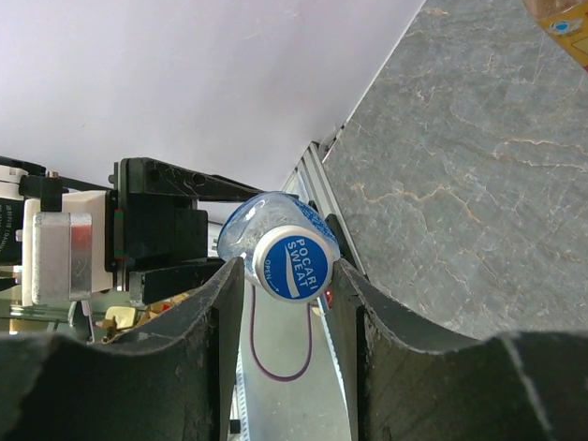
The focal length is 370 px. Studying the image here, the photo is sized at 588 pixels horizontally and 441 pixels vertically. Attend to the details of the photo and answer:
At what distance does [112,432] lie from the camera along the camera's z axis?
4.3 centimetres

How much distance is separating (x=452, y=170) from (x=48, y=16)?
2.057ft

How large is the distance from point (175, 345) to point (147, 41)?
0.662 metres

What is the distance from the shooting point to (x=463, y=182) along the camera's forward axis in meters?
0.434

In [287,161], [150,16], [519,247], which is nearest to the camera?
[519,247]

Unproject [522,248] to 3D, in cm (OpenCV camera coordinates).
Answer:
(22.4, 2.7, 35.6)

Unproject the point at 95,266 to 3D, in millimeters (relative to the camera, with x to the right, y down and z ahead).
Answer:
(-112, 26, 205)

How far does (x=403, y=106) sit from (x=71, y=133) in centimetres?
60.0

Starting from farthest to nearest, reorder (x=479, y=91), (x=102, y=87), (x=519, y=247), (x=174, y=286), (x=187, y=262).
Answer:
(x=102, y=87), (x=479, y=91), (x=519, y=247), (x=187, y=262), (x=174, y=286)

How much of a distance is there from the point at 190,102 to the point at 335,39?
29.0 cm

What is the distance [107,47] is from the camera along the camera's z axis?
0.595 meters

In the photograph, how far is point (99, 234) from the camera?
21.1 centimetres

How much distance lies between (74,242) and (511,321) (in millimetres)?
372

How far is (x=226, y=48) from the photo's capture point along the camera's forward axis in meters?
0.632

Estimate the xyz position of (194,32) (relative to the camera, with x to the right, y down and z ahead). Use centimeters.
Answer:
(-16.6, -31.2, 60.4)

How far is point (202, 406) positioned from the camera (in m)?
0.072

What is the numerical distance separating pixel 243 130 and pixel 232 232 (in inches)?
23.37

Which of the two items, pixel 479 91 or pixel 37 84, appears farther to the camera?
pixel 37 84

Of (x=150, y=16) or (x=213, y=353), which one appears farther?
(x=150, y=16)

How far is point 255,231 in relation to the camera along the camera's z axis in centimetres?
17.4

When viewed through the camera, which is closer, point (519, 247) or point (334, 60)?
point (519, 247)

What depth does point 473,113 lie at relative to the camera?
0.443 meters

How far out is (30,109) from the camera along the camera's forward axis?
2.094 ft
